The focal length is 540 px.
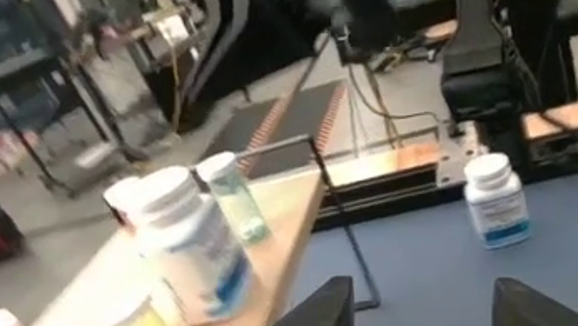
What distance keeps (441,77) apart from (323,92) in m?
3.447

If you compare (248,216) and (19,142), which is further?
(19,142)

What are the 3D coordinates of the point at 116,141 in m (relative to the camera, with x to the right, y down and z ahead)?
(-1.246, -0.149, 4.248)

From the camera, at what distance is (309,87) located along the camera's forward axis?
418.0 centimetres

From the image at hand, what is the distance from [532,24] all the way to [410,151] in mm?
396

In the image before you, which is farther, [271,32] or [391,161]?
[391,161]

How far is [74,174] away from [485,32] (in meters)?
4.010

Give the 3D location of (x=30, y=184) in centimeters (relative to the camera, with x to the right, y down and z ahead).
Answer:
(-197.2, 18.3, 454.4)

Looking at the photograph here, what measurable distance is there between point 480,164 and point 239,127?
354.9 cm

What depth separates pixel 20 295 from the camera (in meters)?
3.020

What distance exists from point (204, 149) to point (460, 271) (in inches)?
135.14

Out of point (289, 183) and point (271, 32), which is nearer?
point (271, 32)

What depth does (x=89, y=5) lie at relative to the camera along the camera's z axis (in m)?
4.389

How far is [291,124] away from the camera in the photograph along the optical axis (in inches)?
142.45

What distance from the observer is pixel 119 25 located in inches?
171.18

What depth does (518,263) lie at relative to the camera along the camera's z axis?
1.532ft

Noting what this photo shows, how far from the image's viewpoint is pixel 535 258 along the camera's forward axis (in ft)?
1.515

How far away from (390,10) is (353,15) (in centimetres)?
2.3

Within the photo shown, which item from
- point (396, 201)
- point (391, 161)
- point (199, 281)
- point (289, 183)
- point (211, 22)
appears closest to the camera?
point (199, 281)

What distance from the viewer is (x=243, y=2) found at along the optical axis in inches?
12.85

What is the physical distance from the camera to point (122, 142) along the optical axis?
423.7cm

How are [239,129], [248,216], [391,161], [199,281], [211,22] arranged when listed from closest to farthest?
[199,281], [211,22], [248,216], [391,161], [239,129]

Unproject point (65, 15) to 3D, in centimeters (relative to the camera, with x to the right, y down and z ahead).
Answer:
(-158.1, -105.0, 428.9)
